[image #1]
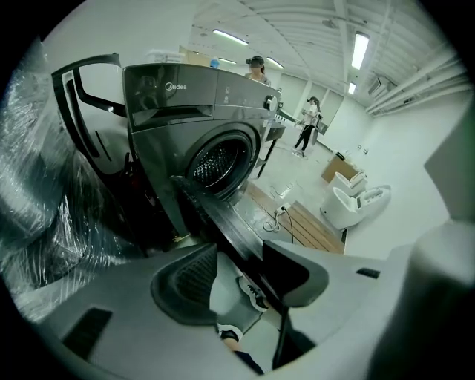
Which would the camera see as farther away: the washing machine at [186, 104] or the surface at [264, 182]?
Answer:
surface at [264, 182]
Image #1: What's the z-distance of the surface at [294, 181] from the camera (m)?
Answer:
1.91
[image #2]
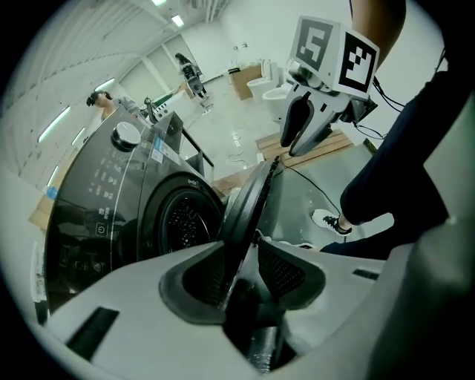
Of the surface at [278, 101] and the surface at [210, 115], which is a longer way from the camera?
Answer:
surface at [210, 115]
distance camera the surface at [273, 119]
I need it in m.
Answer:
1.52
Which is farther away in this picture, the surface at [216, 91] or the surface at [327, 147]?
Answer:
surface at [216, 91]
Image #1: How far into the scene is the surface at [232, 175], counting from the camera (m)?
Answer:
0.68
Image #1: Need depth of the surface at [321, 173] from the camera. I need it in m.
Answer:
2.51
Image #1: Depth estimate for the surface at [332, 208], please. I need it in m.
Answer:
1.35
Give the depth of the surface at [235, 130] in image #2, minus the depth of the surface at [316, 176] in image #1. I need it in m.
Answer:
-0.62
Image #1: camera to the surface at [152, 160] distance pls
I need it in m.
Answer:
0.24
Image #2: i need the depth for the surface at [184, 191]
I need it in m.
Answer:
0.35
